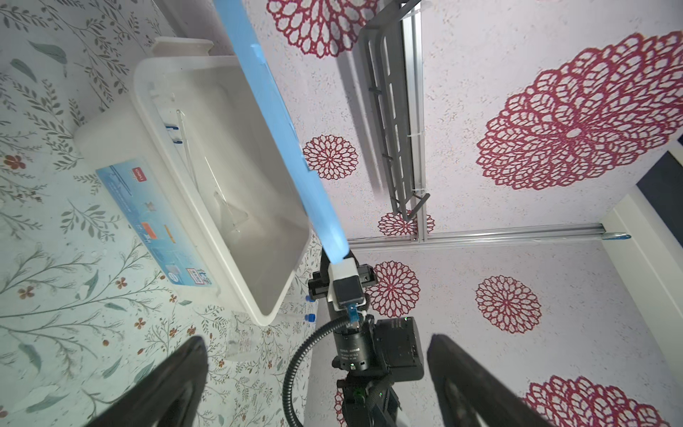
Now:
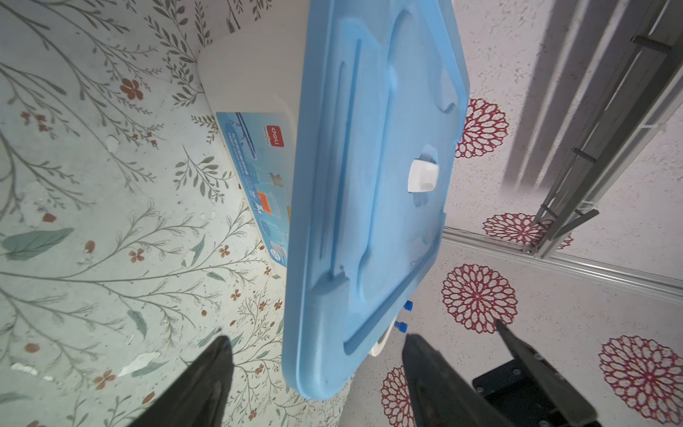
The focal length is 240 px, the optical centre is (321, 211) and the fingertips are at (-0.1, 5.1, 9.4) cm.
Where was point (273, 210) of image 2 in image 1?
[157, 234]
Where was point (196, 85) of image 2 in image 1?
[75, 153]
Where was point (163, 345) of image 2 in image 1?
[61, 378]
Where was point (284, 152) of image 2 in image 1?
[148, 184]
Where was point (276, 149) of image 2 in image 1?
[143, 184]
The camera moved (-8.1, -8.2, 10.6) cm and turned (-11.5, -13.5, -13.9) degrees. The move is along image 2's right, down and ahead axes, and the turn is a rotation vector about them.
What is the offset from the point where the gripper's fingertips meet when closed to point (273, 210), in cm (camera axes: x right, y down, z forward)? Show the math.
Match in image 1: (157, 234)
Lens distortion: small
Corrected for the turn = (157, 234) rotated by (11.5, 13.5, 13.9) degrees = (232, 156)
Shift in y = 156 - 210 = -54 px
Pixels from centre = 156 - 211 = -55 px
Depth = (focal length * move down - pixels from centre * move ahead) / shift = (240 * (-8.2) - (-55) * 10.6) / (-54) = (-1968 - (-583)) / (-54) = -1385 / (-54) = 25.6 cm
Right of the camera = (x - centre x) * depth / focal length = (273 - 321) * 25.6 / 240 = -5.1 cm
Down from the camera = (y - centre y) * depth / focal length = (210 - 211) * 25.6 / 240 = -0.1 cm
From the fingertips = (right, down, depth) - fingertips = (-5.1, -0.1, 25.6) - (-0.1, 5.1, 9.4) = (-5.0, -5.2, 16.2) cm
Between the fingers? no
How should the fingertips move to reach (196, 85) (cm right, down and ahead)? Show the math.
Match in image 1: (75, 153)
Lens distortion: small
Corrected for the turn = (75, 153) rotated by (11.5, 13.5, 13.9) degrees = (178, 67)
Shift in x = 178 - 196 = -18 px
Pixels from centre = 178 - 321 = -143 px
Depth = (focal length * move right - pixels from centre * move ahead) / shift = (240 * (-8.1) - (-143) * 10.6) / (-18) = (-1944 - (-1515.8)) / (-18) = -428.2 / (-18) = 23.8 cm
Right of the camera ~ -12.4 cm
Down from the camera ~ -11.7 cm
From the fingertips = (right, down, depth) - fingertips = (-12.4, -11.7, 23.8) - (-0.1, 5.1, 9.4) = (-12.3, -16.8, 14.4) cm
Between the fingers? no
